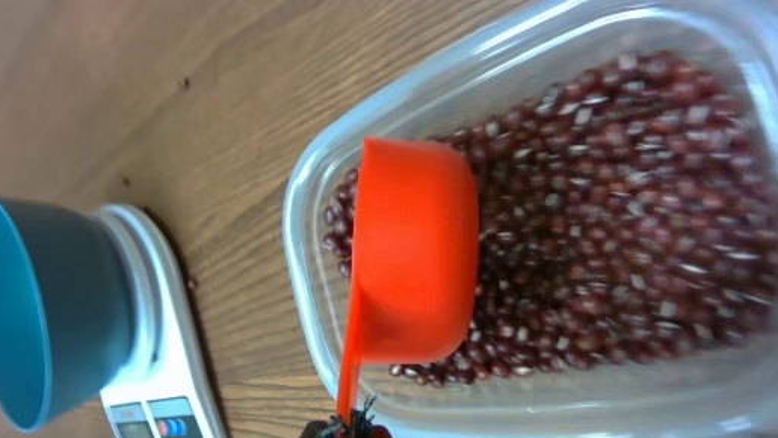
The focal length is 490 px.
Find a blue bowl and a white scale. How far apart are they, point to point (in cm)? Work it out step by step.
Blue bowl: pixel (43, 274), depth ~ 28.8 cm
White scale: pixel (157, 394), depth ~ 37.7 cm
Difference in the image plane ~ 9.9 cm
Depth difference = 37.7 - 28.8 = 8.9 cm
Distance = sqrt(difference in the image plane**2 + depth difference**2) = sqrt(9.9**2 + 8.9**2) = 13.3 cm
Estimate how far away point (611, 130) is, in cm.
15.0
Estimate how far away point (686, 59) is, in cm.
13.2
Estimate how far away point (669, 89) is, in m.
0.14
